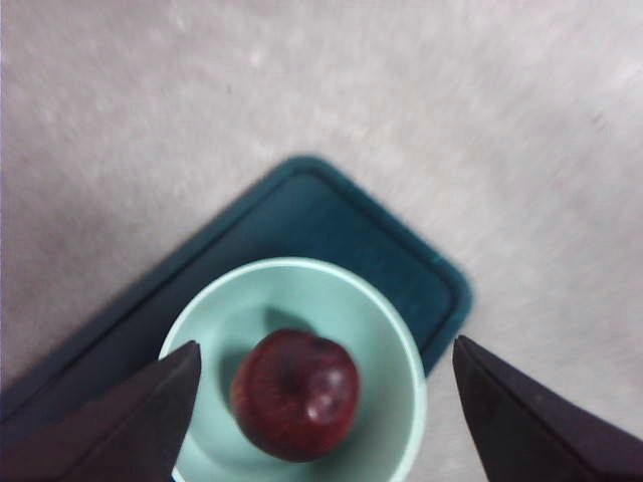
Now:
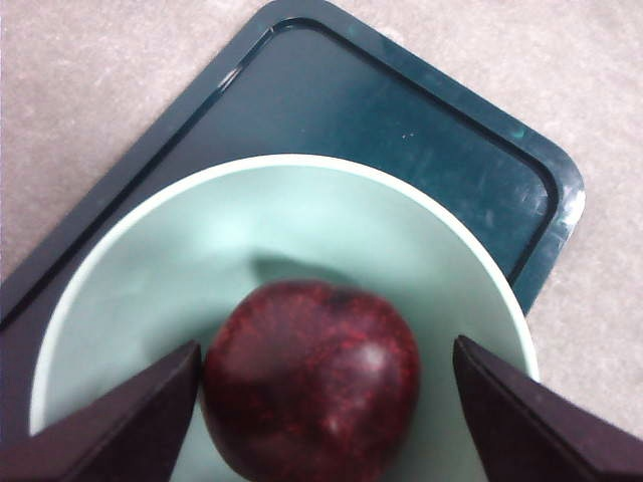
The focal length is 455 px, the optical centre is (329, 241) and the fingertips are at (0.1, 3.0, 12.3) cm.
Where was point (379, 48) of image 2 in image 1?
[356, 194]
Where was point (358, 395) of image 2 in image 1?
[326, 393]
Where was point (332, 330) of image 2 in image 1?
[314, 358]
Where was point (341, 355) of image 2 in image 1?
[318, 371]
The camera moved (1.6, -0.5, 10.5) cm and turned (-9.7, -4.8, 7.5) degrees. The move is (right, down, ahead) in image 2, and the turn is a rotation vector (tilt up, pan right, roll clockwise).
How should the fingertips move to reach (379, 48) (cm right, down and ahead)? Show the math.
Match in image 1: (356, 194)
Lens distortion: small
Without the rotation = (356, 194) rotated by (9.7, 4.8, -7.5) degrees = (384, 108)
Parallax in y = 108 - 48 = 60 px
Pixels from centre = 108 - 241 = -133 px
Depth = (focal length * move down - pixels from centre * move ahead) / parallax = (455 * (-0.5) - (-133) * 10.5) / 60 = (-227.5 - (-1396.5)) / 60 = 1169 / 60 = 19.5 cm
Right of the camera = (x - centre x) * depth / focal length = (379 - 329) * 19.5 / 455 = 2.1 cm
Down from the camera = (y - centre y) * depth / focal length = (48 - 241) * 19.5 / 455 = -8.3 cm
Offset = (right, down, depth) - fingertips = (2.1, -8.3, 19.5) - (0.1, 3.0, 12.3) = (2.0, -11.3, 7.2) cm
Would closing now pinch that exact spot? no
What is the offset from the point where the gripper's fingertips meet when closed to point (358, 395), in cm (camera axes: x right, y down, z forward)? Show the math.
Match in image 1: (326, 393)
Lens distortion: small
Without the rotation = (326, 393) rotated by (9.7, 4.8, -7.5) degrees = (378, 309)
Parallax in y = 309 - 395 = -86 px
Pixels from centre = 309 - 241 = 68 px
Depth = (focal length * move down - pixels from centre * move ahead) / parallax = (455 * (-0.5) - 68 * 10.5) / (-86) = (-227.5 - 714) / (-86) = -941.5 / (-86) = 10.9 cm
Right of the camera = (x - centre x) * depth / focal length = (358 - 329) * 10.9 / 455 = 0.7 cm
Down from the camera = (y - centre y) * depth / focal length = (395 - 241) * 10.9 / 455 = 3.7 cm
Offset = (right, down, depth) - fingertips = (0.7, 3.7, 10.9) - (0.1, 3.0, 12.3) = (0.6, 0.7, -1.4) cm
Would closing now pinch that exact spot? yes
